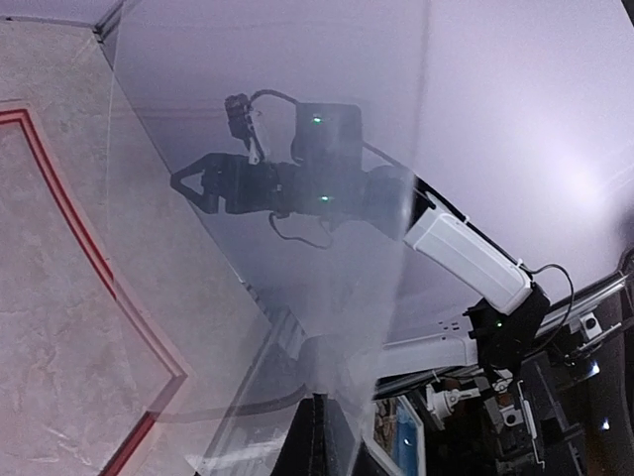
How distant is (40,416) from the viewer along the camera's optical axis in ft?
0.73

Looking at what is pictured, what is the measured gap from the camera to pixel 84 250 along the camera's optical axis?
360 mm

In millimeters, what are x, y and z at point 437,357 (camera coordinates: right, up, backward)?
(159, -158, -429)

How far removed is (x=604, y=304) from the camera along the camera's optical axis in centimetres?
56.5

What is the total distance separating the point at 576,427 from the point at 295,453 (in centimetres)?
400.6

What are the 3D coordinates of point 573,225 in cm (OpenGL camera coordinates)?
(49.9, 2.6, -55.9)

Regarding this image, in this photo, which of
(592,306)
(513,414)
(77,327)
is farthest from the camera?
(513,414)

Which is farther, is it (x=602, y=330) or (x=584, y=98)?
(x=602, y=330)

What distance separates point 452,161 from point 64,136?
61.7 centimetres

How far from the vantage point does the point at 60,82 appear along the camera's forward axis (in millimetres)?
404

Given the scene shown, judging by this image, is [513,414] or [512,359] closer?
[512,359]

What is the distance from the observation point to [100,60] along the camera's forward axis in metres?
0.50

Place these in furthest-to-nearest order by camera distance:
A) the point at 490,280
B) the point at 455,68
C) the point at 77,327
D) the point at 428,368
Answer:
the point at 455,68, the point at 428,368, the point at 490,280, the point at 77,327

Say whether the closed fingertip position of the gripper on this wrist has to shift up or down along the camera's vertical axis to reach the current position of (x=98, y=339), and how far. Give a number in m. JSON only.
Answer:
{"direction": "down", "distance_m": 0.062}

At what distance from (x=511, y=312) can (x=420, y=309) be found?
319 millimetres

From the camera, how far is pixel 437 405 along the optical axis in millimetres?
1233

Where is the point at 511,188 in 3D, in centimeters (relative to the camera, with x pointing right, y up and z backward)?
(35.2, 9.0, -56.6)

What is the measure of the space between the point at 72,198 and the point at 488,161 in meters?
0.65

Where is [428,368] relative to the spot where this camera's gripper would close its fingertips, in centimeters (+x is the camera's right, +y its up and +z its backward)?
(14.8, -12.5, -34.3)

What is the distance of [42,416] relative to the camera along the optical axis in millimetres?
225

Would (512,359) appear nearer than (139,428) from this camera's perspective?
No

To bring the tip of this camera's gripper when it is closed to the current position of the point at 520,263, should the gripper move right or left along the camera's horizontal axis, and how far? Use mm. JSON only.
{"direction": "right", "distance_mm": 241}

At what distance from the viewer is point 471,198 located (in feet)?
1.93

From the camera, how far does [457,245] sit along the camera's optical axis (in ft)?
1.20

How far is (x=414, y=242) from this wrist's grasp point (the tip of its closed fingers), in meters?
0.30

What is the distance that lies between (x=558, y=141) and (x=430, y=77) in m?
0.26

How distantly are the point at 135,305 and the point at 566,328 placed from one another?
801 millimetres
